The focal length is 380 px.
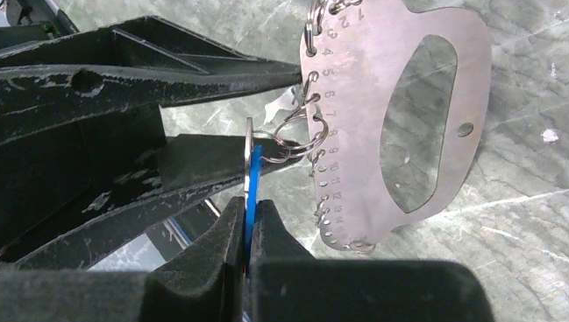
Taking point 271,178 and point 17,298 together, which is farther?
point 271,178

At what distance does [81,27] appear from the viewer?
0.37 meters

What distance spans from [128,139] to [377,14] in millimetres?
123

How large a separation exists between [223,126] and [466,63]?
0.589ft

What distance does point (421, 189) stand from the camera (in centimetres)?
22.3

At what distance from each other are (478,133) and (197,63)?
14.2 cm

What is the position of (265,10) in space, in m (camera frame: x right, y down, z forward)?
(-0.013, -0.097, 0.245)

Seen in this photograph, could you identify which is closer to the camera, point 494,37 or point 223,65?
point 223,65

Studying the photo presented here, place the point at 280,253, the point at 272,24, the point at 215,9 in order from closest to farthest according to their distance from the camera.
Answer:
the point at 280,253, the point at 272,24, the point at 215,9

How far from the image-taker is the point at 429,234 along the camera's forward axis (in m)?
0.23

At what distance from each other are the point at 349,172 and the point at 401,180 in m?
0.06

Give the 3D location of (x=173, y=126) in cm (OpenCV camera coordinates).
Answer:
(-10.0, -3.1, 33.6)

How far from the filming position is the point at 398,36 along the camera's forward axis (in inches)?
6.46

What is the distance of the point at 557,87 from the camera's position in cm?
17.3

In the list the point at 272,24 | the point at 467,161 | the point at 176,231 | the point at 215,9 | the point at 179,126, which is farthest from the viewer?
the point at 176,231

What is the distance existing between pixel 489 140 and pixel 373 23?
89 millimetres

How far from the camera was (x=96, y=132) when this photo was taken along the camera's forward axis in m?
0.16

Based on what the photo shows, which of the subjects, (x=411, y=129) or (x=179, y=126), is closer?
(x=411, y=129)

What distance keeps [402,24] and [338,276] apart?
0.506 ft

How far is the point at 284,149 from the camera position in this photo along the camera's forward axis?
16.9 centimetres

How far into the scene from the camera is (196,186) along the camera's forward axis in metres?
0.15

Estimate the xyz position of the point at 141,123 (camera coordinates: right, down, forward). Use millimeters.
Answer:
(-69, -18, 180)

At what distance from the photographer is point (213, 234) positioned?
102mm
